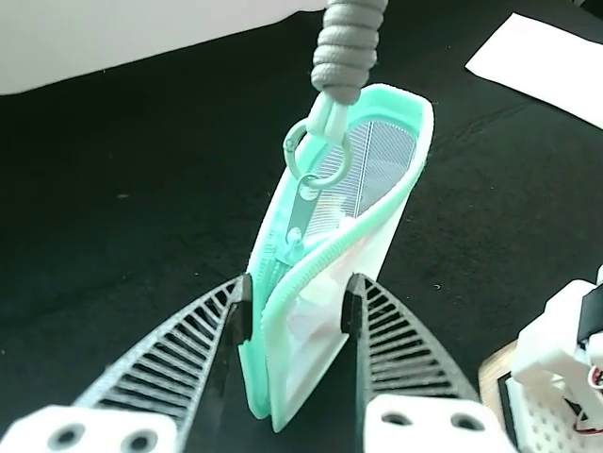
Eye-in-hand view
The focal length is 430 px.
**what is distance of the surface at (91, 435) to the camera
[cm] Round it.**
7

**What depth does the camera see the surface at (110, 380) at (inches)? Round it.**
4

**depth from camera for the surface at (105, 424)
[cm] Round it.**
7

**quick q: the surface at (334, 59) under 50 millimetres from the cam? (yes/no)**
No.

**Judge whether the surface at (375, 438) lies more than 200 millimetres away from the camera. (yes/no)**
No.

